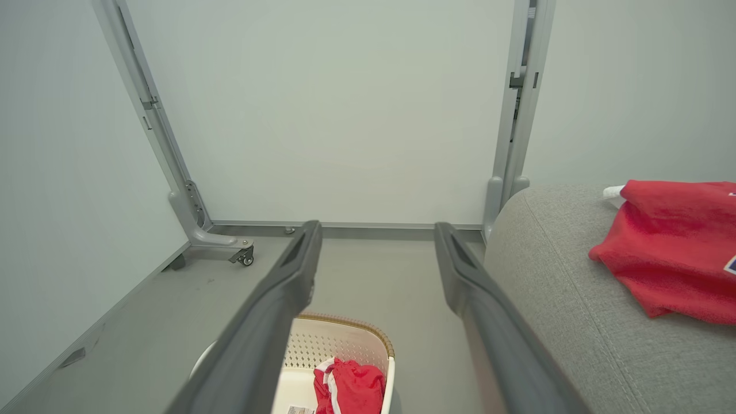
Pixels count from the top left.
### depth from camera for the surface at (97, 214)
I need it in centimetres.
Around 61.5 centimetres.

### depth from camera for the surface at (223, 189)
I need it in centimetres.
Around 91.3 centimetres.

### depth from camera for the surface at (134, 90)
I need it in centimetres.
Around 68.6 centimetres.

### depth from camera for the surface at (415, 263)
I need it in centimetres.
Around 82.0 centimetres.

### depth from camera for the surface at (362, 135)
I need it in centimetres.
Around 76.2 centimetres.

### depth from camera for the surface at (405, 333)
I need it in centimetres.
Around 62.0 centimetres.

